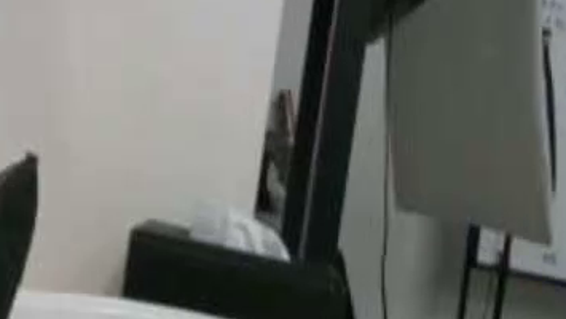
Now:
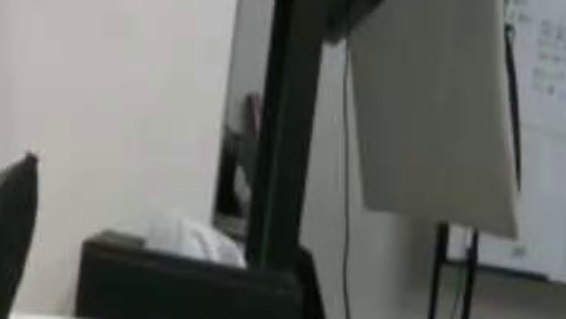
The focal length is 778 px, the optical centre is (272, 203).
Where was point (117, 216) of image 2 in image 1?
[162, 206]
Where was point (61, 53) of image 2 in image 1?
[110, 43]
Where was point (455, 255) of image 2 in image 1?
[486, 260]
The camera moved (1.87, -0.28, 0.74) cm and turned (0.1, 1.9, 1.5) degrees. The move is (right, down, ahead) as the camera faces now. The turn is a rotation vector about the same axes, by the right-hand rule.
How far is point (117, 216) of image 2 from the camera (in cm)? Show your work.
Match in image 1: (162, 206)
Lens distortion: small
Corrected for the turn = (162, 206) rotated by (-0.1, -1.9, -1.5) degrees = (136, 211)
Parallax in x = 136 - 117 = 19 px
Pixels from centre = 136 - 272 = -136 px
Depth = (focal length * move right - pixels from centre * move ahead) / parallax = (778 * 1.87 - (-136) * 0.74) / 19 = (1454.86 - (-100.64)) / 19 = 1555.5 / 19 = 81.9 cm
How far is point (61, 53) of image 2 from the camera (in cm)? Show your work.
Match in image 1: (110, 43)
Lens distortion: small, but non-square pixels can throw off triangulation
Depth by eye ≈ 81.4 cm
